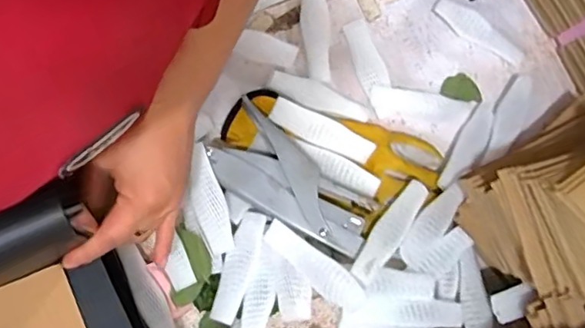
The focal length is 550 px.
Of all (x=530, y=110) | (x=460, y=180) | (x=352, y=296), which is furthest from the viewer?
(x=530, y=110)

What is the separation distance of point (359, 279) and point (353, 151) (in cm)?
10.7

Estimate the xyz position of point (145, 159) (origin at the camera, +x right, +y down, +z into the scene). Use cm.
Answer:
(-9.2, -0.3, 32.8)

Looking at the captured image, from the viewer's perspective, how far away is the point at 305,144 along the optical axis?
45.2 centimetres

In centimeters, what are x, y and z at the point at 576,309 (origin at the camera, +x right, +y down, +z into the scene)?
(17.6, 9.3, 38.0)

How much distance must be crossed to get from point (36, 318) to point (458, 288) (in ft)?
1.037

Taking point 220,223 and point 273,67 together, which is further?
point 273,67

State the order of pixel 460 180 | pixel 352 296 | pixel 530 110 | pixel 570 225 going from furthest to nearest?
1. pixel 530 110
2. pixel 460 180
3. pixel 352 296
4. pixel 570 225

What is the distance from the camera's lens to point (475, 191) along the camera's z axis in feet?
1.448

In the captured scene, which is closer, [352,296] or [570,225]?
[570,225]

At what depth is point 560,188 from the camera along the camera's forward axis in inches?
14.07

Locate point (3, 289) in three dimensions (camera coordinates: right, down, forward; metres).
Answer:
(-0.189, 0.083, 0.333)

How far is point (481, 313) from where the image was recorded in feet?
1.468

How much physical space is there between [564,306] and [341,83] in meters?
0.234

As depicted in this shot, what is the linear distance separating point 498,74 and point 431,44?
0.216 ft

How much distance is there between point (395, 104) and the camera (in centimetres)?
48.9

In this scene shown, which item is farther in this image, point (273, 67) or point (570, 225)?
point (273, 67)

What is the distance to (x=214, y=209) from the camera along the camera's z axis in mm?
420

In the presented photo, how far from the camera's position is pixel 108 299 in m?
0.348

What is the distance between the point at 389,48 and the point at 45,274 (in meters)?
0.346

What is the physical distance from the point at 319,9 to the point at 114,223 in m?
0.276

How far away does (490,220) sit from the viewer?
1.446 feet

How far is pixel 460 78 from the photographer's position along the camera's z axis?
1.712 ft
